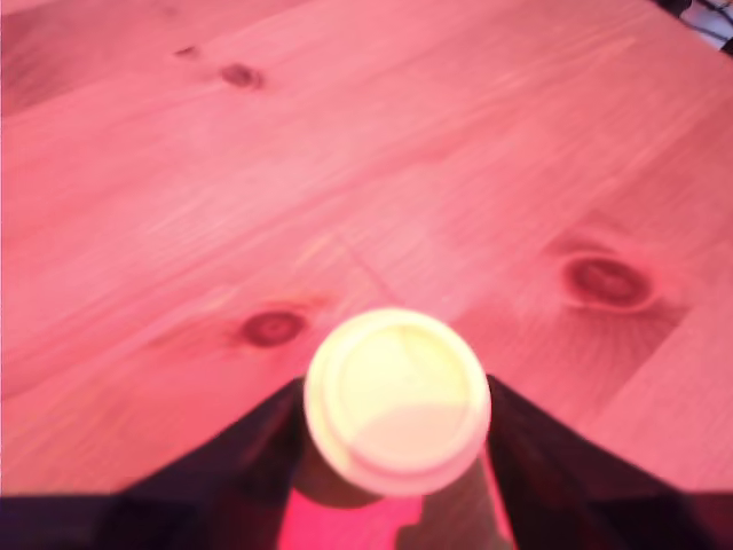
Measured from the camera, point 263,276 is 5.9 in away.
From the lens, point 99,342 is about 5.2 in away.
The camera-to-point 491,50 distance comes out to 8.4 in.
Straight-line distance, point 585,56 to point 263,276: 6.7 in.
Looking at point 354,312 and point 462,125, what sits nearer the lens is point 354,312.
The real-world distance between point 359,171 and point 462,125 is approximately 1.8 in.
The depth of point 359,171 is 6.8 in.
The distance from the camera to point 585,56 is 8.7 in.
